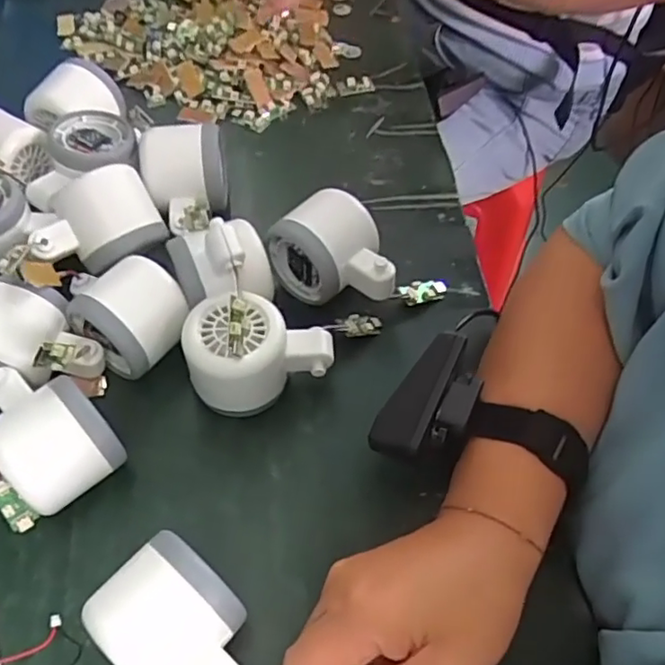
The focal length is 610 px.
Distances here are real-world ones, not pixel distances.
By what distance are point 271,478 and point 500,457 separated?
126 millimetres

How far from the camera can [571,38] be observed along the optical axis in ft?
2.47

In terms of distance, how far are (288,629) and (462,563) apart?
106 millimetres

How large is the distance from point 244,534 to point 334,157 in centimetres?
30.1

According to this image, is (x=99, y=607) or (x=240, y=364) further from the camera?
(x=240, y=364)

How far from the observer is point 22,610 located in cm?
29.0

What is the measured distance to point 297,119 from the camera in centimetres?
52.0

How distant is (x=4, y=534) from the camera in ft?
1.02

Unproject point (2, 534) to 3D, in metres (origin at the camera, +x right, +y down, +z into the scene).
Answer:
(-0.181, 0.111, 0.312)

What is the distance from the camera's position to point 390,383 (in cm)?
38.4

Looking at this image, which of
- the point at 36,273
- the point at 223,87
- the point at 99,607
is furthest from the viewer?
the point at 223,87

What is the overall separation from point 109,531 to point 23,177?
10.43 inches

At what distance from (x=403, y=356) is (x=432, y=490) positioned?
9.3 centimetres

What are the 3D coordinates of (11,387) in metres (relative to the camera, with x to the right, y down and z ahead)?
(-0.175, 0.030, 0.317)

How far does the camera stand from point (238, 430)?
0.36m

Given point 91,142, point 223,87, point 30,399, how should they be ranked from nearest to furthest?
point 30,399 → point 91,142 → point 223,87

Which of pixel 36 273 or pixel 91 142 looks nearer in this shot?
pixel 36 273

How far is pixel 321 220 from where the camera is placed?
14.96 inches

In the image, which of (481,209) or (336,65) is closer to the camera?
(336,65)

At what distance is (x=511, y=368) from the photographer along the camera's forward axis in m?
0.34

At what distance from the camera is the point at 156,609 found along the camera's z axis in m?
0.25

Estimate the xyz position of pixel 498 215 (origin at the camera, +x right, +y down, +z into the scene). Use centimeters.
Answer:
(23.6, -16.5, 91.9)

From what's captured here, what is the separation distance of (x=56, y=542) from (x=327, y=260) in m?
0.22
